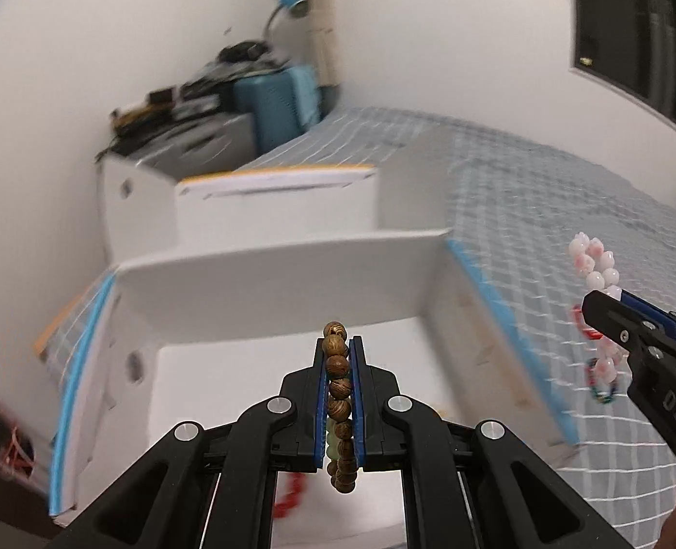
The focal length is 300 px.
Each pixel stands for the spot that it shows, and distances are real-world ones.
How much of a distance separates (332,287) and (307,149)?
2.184 ft

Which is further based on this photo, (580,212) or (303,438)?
(580,212)

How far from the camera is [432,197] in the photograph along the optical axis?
308 mm

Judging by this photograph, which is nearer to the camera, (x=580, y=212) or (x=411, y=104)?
(x=580, y=212)

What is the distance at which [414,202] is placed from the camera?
1.172 ft

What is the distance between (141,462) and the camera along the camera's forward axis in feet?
0.166

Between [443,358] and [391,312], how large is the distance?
0.263 feet

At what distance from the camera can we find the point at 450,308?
287 millimetres

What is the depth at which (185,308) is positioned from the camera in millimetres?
276

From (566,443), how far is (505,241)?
1.478 ft

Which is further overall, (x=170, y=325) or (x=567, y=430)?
(x=170, y=325)

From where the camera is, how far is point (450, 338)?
0.292 m

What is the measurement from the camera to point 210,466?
0.062 m

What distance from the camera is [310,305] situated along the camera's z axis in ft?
1.003

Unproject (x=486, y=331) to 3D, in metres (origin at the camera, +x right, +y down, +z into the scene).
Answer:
(0.124, 0.047, 0.223)

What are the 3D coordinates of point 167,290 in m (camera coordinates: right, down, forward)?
(-0.166, 0.015, 0.256)

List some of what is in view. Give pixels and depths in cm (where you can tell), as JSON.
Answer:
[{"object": "red bracelet", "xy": [291, 491]}, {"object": "open white box", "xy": [253, 396]}, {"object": "brown wooden bead bracelet", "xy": [340, 391]}, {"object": "blue suitcase", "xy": [282, 101], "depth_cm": 88.5}, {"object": "pink bracelet", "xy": [594, 263]}]

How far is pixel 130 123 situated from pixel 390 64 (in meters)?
0.967
